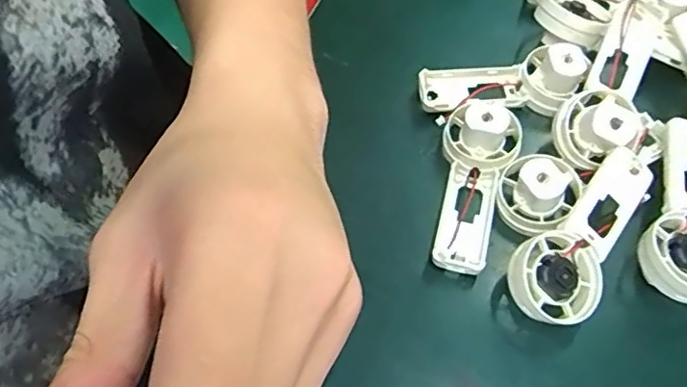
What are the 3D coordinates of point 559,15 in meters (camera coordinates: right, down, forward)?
(0.113, -0.093, 0.310)

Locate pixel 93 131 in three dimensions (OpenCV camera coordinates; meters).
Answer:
(-0.113, -0.028, 0.267)

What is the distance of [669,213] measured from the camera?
262mm

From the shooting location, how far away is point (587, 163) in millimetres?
286

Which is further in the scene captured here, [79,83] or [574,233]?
[574,233]

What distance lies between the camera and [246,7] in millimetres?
230

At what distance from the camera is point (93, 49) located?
0.744ft

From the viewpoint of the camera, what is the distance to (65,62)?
214 millimetres

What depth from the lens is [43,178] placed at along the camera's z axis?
236 millimetres

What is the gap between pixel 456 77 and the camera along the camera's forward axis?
324 mm

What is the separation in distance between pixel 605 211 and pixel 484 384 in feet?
0.319

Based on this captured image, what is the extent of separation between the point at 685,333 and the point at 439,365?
0.368 feet

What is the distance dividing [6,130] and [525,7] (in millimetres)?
285

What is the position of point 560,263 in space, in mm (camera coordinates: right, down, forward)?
(93, 30, 254)

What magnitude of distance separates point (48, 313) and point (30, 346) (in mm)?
14

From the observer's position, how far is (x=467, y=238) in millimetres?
283

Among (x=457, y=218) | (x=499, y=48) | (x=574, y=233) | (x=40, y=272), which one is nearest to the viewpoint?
(x=40, y=272)

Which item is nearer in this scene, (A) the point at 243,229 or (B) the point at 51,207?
(A) the point at 243,229

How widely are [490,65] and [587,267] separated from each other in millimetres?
128

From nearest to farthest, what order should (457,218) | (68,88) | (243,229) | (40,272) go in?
(243,229) < (40,272) < (68,88) < (457,218)

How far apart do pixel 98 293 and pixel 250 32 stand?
0.112m

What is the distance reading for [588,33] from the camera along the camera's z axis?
310 millimetres
